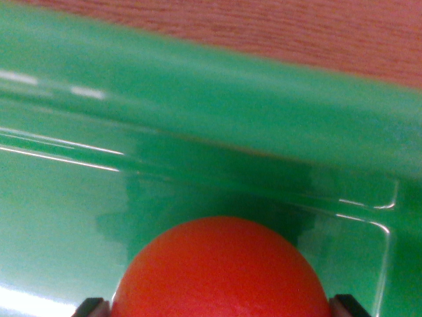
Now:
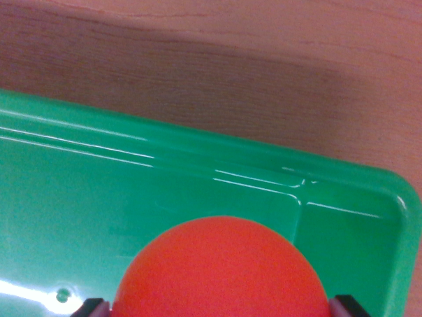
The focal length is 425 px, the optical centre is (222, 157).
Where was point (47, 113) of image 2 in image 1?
out of view
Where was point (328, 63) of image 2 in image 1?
out of view
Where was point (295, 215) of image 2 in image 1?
[381, 261]
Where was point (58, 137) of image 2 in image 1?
out of view
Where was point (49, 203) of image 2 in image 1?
out of view
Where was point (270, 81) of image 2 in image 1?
[336, 12]
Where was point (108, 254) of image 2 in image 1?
out of view
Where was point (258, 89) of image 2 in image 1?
[315, 28]
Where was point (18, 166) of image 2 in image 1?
out of view
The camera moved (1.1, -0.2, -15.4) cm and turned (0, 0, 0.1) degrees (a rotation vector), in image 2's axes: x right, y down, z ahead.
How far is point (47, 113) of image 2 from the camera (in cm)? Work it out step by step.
In image 1: out of view, so can't triangulate
Estimated depth ≈ 20.6 cm
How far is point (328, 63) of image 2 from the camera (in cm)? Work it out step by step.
In image 1: out of view, so can't triangulate
Estimated depth ≈ 33.8 cm
